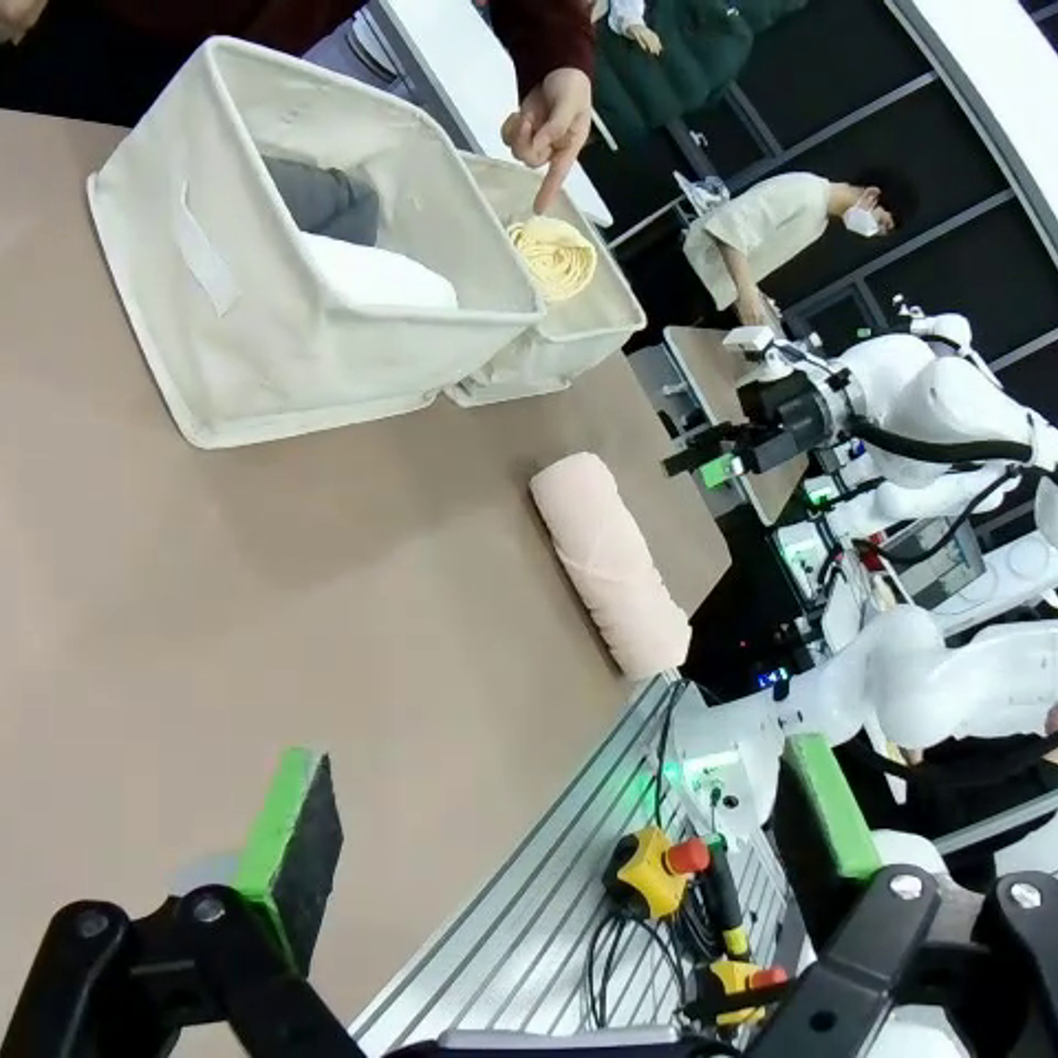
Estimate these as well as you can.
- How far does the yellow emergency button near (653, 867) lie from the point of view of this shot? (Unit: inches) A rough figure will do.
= 32
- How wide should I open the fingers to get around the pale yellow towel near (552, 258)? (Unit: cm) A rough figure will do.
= 6
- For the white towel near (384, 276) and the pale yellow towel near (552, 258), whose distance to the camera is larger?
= pale yellow towel
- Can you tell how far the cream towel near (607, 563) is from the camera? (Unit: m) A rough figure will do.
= 0.71
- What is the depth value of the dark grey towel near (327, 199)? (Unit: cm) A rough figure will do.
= 54
